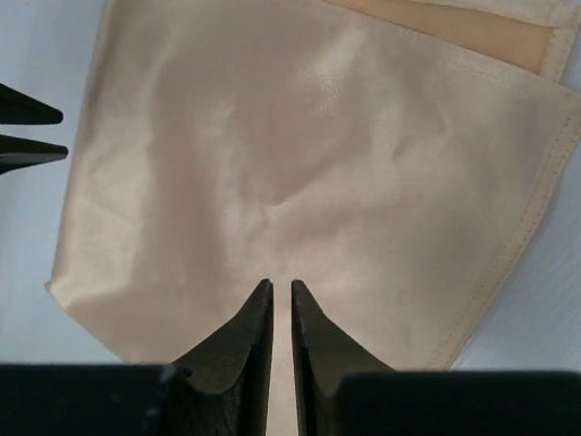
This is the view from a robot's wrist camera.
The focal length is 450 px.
The cloth at pixel 277,133: still ahead of the fingertips after they advance 20 cm in the direction they face?
=> No
What lateral offset separates the cloth at pixel 277,133 from the gripper's fingertips in cm? Use a full sentence.
=> Seen from the wrist camera, the cloth at pixel 277,133 is offset from the fingertips by 0.3 cm left.
